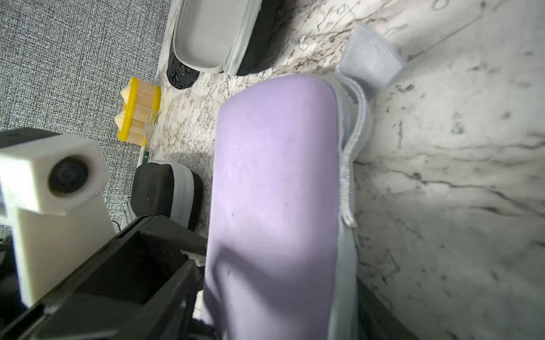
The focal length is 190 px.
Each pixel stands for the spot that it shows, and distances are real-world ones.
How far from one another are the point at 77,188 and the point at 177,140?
0.859 feet

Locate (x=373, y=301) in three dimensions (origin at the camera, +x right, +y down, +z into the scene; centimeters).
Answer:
(3.9, 4.6, 6.8)

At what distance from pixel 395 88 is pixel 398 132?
21mm

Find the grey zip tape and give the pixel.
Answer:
(349, 176)

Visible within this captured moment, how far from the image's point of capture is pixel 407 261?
0.079 m

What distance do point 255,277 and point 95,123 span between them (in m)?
0.741

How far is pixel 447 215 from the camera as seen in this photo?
0.236 ft

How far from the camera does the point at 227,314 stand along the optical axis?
83 mm

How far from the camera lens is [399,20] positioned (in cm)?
9.5

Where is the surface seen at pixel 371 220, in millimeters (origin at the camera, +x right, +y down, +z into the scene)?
(51, 25, 91)

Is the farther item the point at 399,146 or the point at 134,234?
the point at 134,234

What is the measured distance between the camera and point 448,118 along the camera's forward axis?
0.076m

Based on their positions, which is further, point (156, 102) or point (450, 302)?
point (156, 102)

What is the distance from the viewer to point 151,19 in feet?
2.072

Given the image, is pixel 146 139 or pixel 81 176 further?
pixel 146 139

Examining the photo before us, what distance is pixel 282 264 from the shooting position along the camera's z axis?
71 mm

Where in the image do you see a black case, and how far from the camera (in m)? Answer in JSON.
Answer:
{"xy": [159, 191], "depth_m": 0.213}

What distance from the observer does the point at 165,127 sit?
42.4cm

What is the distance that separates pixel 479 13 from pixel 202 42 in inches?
9.41
